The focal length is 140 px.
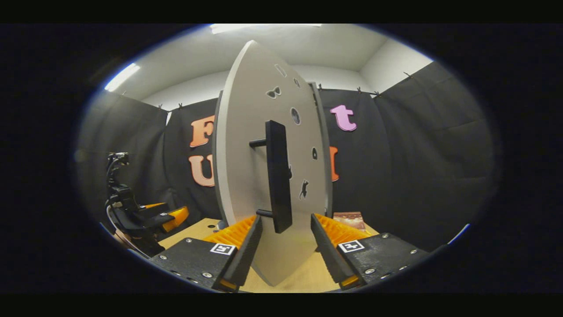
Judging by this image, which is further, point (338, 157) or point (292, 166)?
point (338, 157)

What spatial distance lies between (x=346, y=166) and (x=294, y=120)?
647mm

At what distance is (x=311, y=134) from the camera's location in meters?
0.308

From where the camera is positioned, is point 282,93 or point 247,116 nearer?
point 247,116

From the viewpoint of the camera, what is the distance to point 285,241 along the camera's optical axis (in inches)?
6.81

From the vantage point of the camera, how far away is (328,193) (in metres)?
0.357

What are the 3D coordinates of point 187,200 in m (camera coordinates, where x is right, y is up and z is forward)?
(-0.596, -0.275, 0.696)

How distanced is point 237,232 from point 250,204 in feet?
0.133

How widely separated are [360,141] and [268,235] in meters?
0.832

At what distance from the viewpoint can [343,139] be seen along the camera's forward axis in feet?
2.575

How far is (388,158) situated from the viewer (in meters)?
0.724

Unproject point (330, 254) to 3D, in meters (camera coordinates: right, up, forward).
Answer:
(0.031, -0.067, 0.067)

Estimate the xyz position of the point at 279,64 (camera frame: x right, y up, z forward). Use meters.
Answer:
(-0.007, 0.240, 0.234)

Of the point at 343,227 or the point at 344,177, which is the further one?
the point at 344,177

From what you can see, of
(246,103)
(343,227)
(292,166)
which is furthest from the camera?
(292,166)

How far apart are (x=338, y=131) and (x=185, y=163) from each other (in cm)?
95.9

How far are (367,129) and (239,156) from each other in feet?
2.950

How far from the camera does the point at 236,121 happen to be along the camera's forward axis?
0.429 ft

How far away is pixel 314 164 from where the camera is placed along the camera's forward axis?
298mm

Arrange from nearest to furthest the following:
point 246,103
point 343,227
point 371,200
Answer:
point 343,227 → point 246,103 → point 371,200

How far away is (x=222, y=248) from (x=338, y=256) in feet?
0.229

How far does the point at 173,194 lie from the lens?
2.248 feet

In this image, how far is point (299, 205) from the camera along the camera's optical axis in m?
0.218
